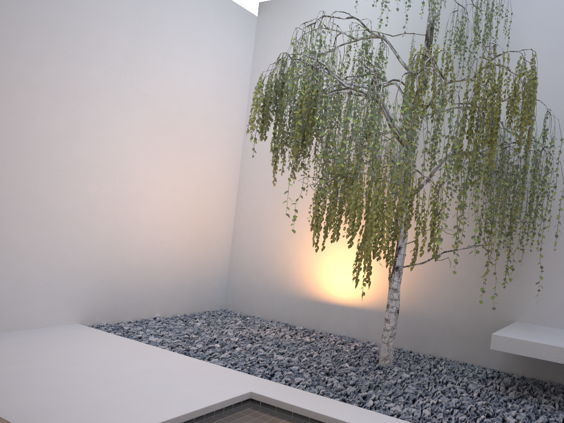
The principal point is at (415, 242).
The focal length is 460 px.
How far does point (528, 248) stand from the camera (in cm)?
367

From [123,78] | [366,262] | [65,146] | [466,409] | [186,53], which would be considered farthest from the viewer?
[186,53]

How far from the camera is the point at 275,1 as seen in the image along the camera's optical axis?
496 cm

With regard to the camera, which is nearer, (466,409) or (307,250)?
(466,409)

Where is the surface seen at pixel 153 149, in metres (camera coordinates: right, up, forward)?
(-2.35, 0.84, 4.18)

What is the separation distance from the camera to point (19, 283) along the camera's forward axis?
3.38 metres

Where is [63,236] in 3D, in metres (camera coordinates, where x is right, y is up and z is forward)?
(-2.72, 0.05, 3.60)

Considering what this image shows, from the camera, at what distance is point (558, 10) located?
3.65 metres

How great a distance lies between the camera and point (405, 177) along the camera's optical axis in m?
2.77

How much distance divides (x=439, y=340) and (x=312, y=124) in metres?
2.15

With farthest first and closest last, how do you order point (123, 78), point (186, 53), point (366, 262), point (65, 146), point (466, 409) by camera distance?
point (186, 53), point (123, 78), point (65, 146), point (466, 409), point (366, 262)

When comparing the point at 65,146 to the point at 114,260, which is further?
the point at 114,260

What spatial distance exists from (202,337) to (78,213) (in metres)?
1.39

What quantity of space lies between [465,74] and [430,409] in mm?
2741

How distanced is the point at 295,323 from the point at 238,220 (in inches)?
53.4

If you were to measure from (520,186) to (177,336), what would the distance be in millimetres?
2937

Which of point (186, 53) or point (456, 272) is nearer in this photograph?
point (456, 272)

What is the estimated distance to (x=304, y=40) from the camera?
3.62 meters

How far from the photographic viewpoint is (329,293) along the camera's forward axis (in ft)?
14.7

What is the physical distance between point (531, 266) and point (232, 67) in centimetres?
370

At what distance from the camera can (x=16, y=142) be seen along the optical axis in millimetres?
3273

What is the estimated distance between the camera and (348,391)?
289 centimetres

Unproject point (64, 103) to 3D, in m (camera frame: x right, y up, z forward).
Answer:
(-2.66, 1.06, 3.51)
